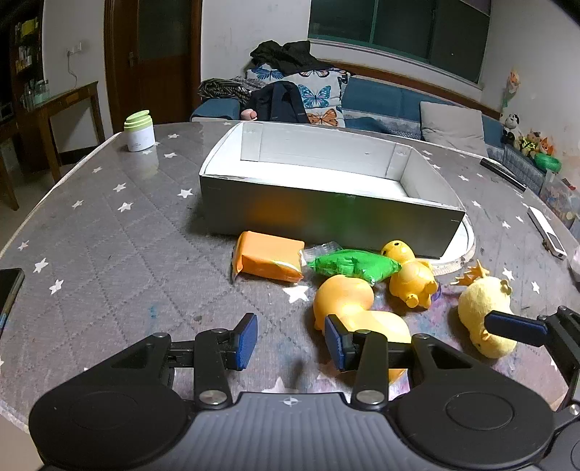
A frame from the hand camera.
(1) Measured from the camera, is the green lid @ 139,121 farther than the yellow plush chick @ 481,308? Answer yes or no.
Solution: yes
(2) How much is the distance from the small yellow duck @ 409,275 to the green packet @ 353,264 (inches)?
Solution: around 2.1 in
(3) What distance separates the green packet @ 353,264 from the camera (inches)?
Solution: around 8.4 in
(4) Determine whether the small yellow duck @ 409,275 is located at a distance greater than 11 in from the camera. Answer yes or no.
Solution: no
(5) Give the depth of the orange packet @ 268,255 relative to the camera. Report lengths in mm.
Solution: around 236 mm
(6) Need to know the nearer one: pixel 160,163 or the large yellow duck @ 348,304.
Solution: the large yellow duck @ 348,304
